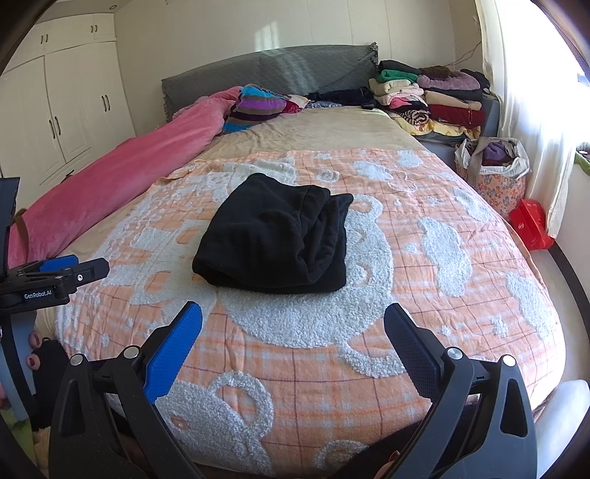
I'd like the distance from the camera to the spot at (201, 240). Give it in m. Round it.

0.30 m.

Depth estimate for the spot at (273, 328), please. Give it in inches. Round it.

10 in.

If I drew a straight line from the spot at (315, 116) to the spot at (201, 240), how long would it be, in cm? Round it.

125 cm.

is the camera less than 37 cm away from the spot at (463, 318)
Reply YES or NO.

YES.

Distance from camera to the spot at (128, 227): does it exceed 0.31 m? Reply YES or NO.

YES.

